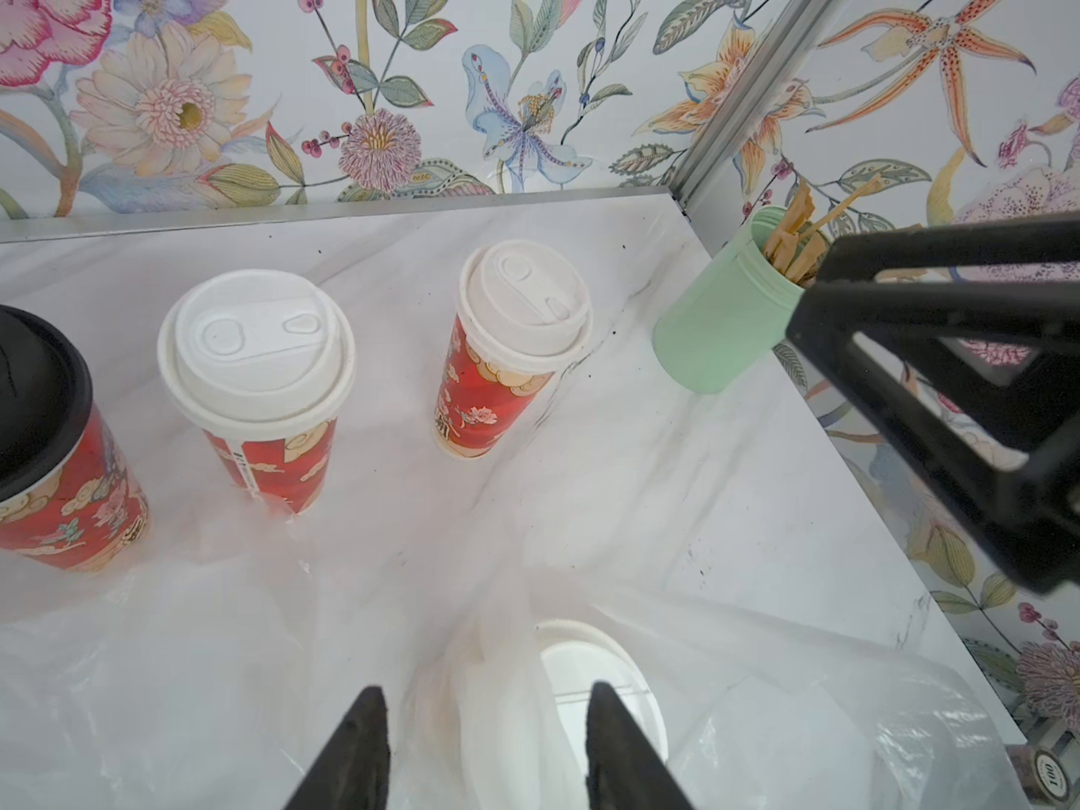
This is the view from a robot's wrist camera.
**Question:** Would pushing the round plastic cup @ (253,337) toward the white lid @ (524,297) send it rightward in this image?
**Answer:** Yes.

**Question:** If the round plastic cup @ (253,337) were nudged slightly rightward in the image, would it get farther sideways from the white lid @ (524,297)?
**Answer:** No.

